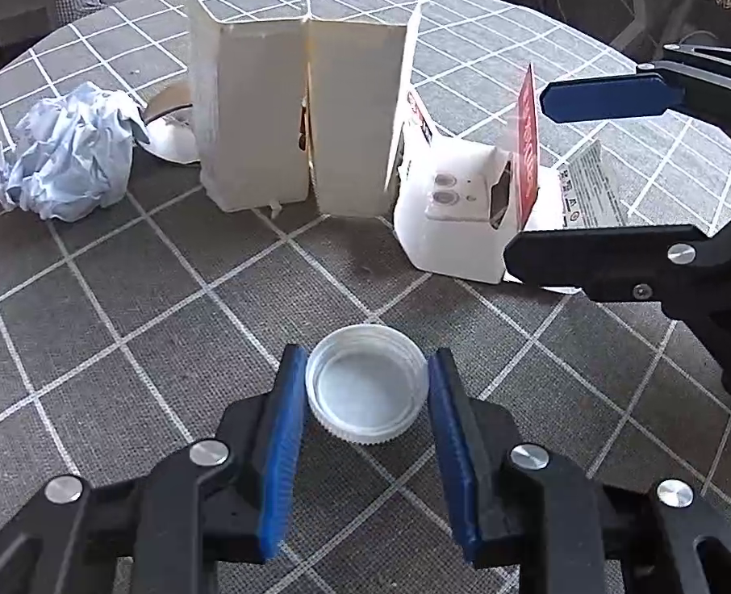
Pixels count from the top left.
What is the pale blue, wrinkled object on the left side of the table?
It is a crumpled ball of paper.
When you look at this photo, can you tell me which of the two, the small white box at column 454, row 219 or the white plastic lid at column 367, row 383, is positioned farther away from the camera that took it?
the small white box
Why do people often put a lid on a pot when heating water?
A lid traps heat and steam, so the water boils faster.
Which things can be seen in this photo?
A round plastic cap, a crumpled ball of paper, opened white cartons and black gripper fingers with blue pads can be seen on and above a checked tabletop.
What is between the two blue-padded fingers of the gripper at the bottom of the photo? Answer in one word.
Cap
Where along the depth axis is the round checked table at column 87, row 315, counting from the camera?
about 13.6cm
